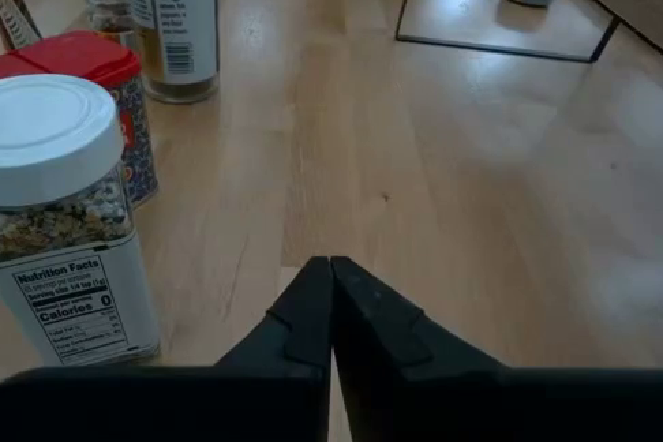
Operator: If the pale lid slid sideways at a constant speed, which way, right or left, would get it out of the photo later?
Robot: right
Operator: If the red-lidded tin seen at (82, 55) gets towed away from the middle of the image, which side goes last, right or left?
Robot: right
